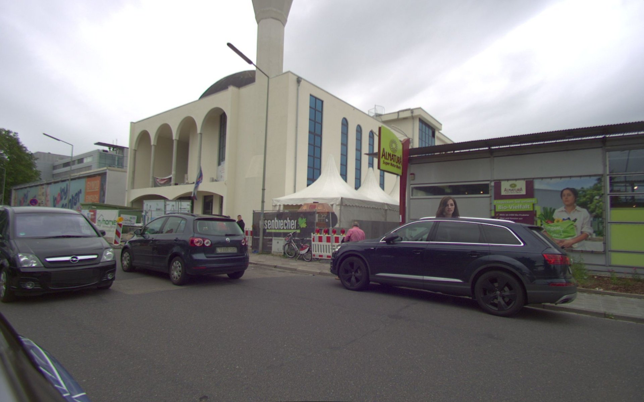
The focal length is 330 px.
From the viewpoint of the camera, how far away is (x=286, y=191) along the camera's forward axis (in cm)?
2308

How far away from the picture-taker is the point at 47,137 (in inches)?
1239

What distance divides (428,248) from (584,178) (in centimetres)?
990

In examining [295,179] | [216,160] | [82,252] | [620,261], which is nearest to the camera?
[82,252]

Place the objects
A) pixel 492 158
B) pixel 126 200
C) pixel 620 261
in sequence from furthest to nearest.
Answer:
pixel 126 200
pixel 492 158
pixel 620 261

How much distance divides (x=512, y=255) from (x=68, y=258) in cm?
790

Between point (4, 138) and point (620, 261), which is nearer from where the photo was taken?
point (620, 261)

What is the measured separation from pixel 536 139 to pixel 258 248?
39.4 ft

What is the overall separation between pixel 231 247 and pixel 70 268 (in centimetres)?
288

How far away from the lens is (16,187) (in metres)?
75.6

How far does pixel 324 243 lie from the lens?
13.3m

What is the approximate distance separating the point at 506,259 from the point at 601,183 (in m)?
9.73

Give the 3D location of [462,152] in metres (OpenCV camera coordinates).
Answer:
(6.54, -2.06, 15.06)

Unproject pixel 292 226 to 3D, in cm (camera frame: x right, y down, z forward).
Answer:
(-106, 115, 1477)

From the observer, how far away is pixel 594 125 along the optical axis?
36.7ft

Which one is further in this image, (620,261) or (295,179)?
(295,179)

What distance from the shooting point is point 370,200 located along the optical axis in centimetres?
2000

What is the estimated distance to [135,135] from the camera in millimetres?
36857

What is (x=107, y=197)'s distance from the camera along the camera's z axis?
3995 centimetres

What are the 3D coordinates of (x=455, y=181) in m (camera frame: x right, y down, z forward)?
(6.37, -0.82, 15.42)

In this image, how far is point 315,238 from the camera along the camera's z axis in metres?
13.6

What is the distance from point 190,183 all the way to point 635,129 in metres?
31.5

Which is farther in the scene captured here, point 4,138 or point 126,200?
point 4,138
